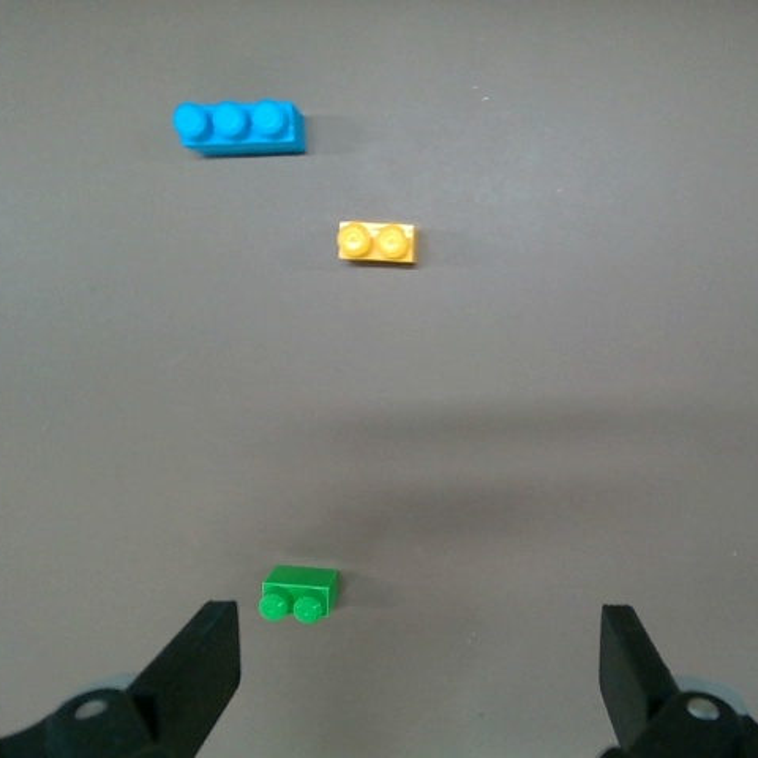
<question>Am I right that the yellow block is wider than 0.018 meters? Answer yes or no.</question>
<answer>Yes</answer>
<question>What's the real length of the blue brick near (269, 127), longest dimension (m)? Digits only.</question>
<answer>0.100</answer>
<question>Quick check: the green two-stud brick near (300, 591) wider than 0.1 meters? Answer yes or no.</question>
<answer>No</answer>
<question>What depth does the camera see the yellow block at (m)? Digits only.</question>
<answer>0.500</answer>
